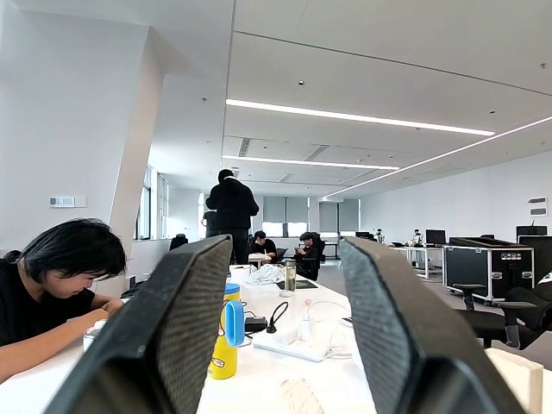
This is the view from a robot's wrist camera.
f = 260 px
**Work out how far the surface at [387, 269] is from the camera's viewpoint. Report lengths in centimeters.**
7 cm, roughly.

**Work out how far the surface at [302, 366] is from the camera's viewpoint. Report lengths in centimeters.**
66 cm, roughly.

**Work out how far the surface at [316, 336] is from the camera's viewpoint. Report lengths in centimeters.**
77 cm, roughly.

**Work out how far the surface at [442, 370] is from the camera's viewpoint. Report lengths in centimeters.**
5 cm, roughly.

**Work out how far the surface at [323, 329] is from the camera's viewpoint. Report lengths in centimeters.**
88 cm, roughly.

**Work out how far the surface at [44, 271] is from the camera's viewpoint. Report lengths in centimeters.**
78 cm, roughly.

